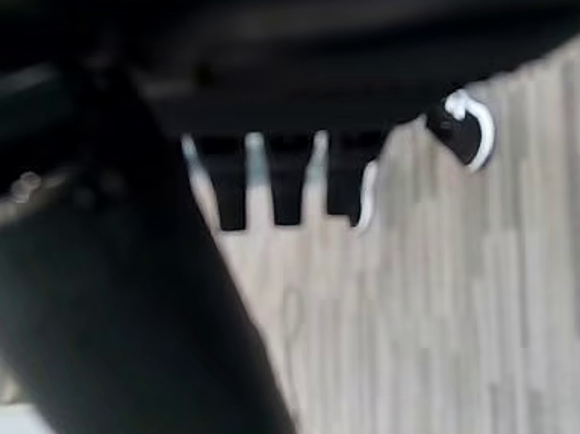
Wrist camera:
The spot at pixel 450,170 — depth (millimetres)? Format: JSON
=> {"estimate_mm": 1088}
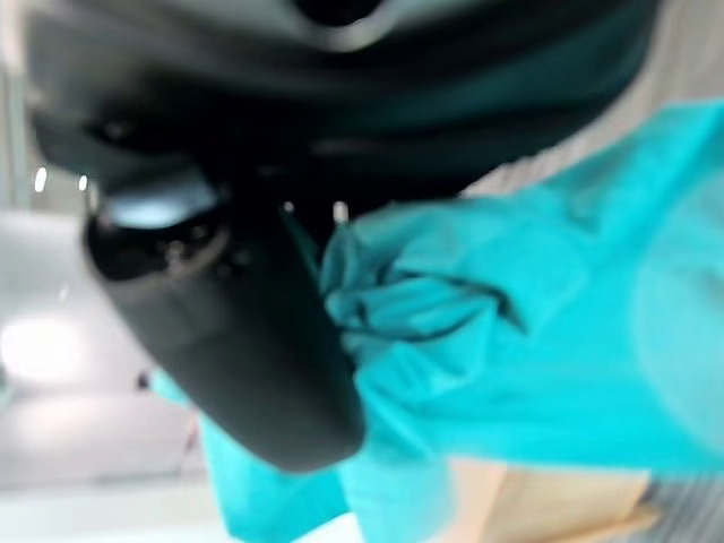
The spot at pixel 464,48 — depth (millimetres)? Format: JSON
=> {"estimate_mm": 62}
